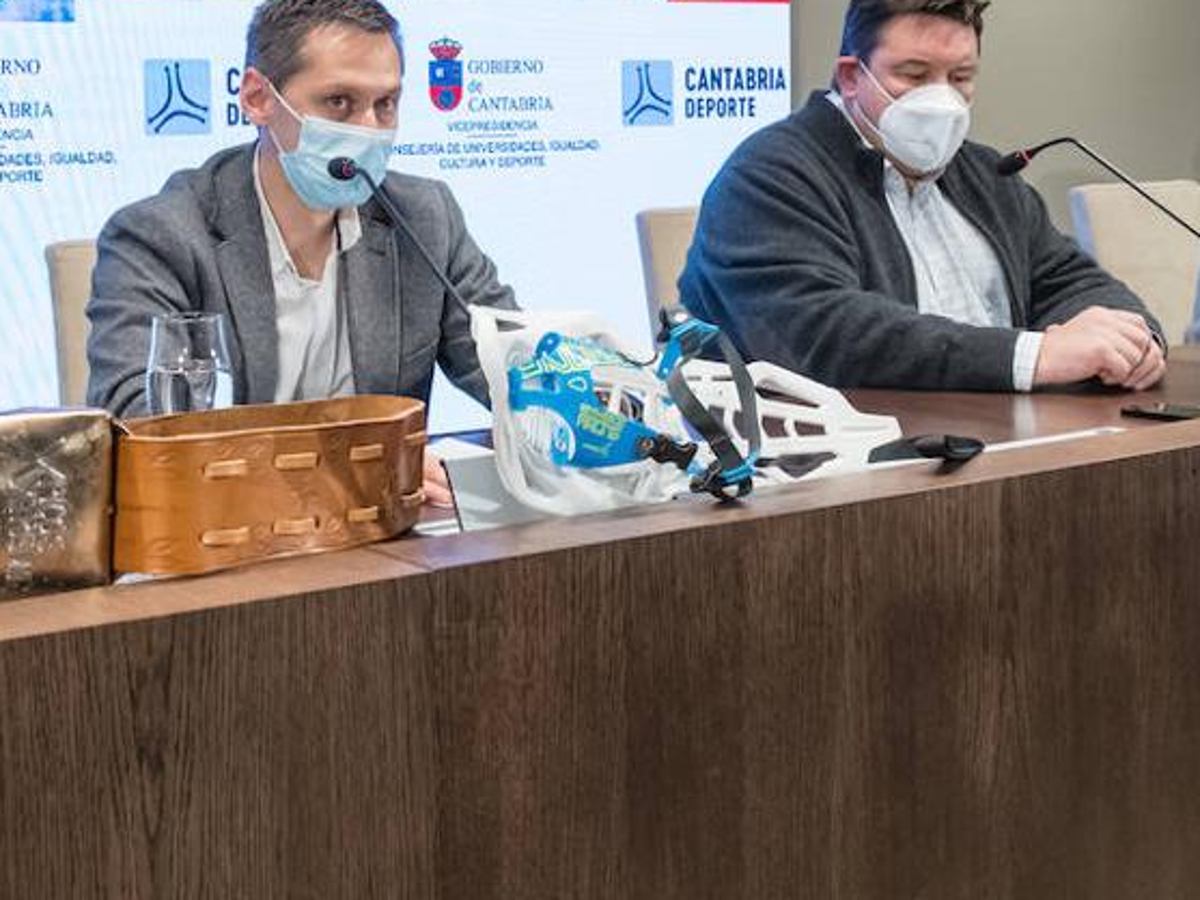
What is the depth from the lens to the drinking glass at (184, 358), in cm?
142.0
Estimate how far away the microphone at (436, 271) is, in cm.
234.6
